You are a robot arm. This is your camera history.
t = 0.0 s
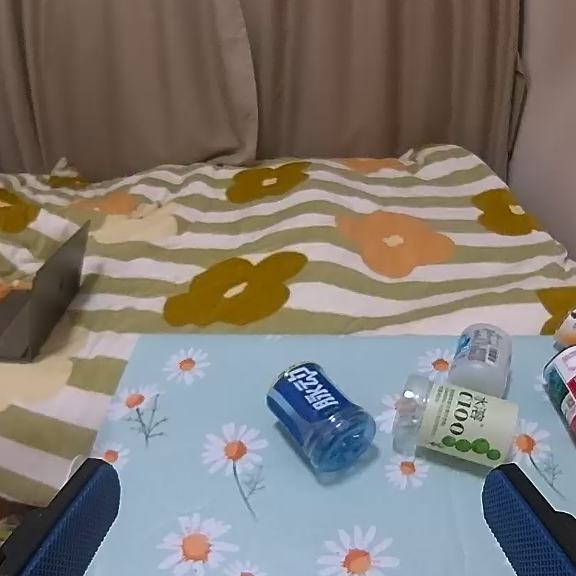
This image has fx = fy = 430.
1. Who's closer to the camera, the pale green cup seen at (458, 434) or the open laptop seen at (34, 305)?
the pale green cup
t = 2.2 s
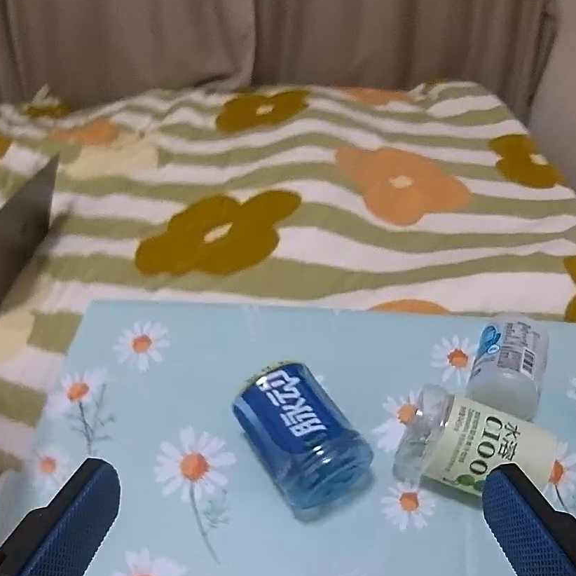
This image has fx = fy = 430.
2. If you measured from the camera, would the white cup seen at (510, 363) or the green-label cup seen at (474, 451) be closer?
the green-label cup
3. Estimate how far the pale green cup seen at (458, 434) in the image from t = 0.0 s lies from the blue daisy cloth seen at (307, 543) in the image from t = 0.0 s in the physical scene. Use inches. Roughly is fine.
approximately 6 inches
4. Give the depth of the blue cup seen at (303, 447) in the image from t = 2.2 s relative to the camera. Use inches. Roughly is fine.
approximately 10 inches
